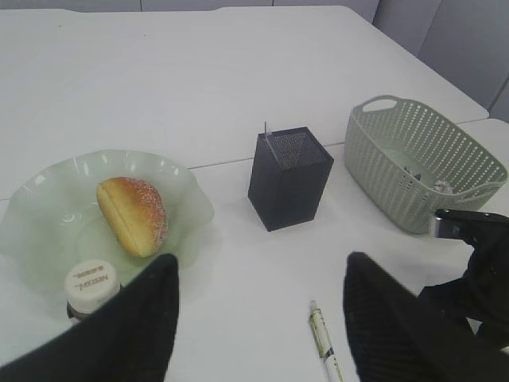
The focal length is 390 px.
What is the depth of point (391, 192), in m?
0.526
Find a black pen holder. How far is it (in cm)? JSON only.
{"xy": [292, 165], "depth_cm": 44.8}
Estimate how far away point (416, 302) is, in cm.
8.9
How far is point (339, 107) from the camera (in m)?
0.771
